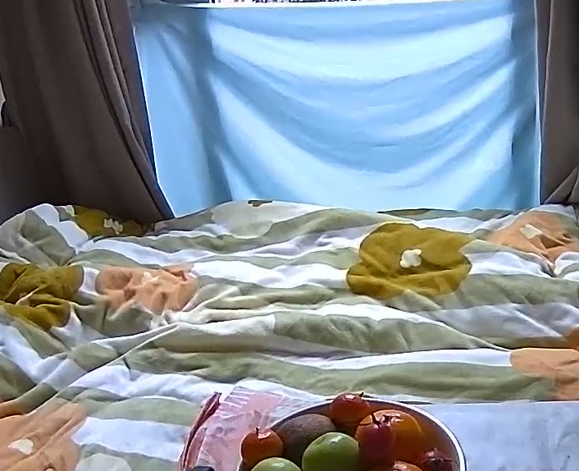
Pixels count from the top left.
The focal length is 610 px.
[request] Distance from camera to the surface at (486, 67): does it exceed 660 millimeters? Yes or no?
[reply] yes
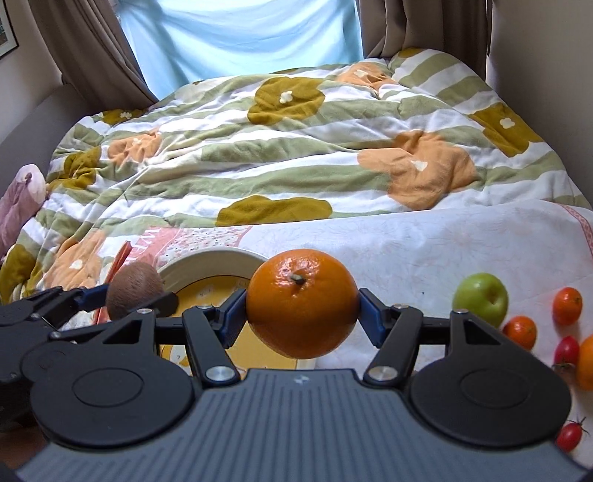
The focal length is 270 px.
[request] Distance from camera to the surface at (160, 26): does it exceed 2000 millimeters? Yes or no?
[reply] no
